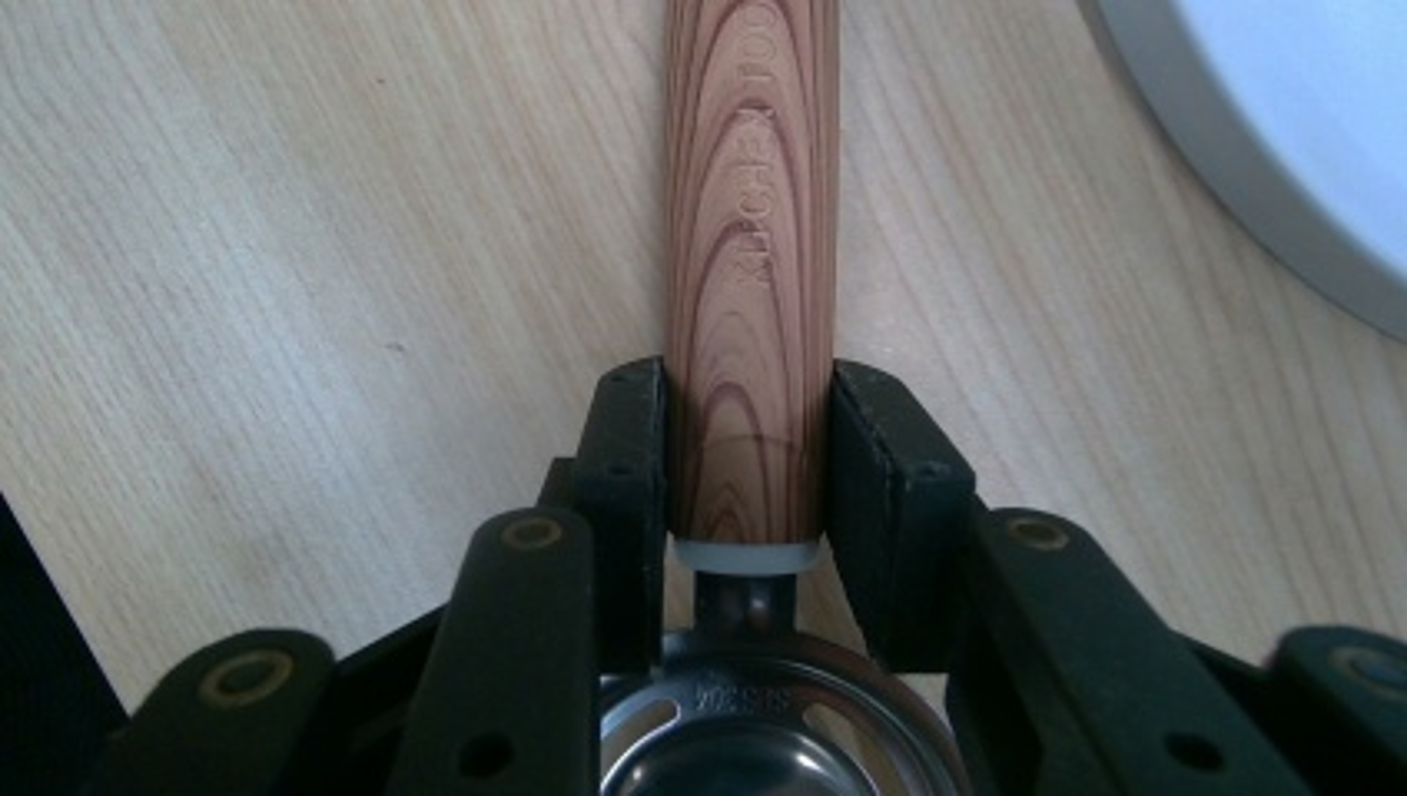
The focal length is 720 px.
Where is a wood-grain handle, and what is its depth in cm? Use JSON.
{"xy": [754, 124], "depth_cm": 8.3}
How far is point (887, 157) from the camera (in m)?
0.11
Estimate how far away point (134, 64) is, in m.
0.10
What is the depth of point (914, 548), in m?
0.07
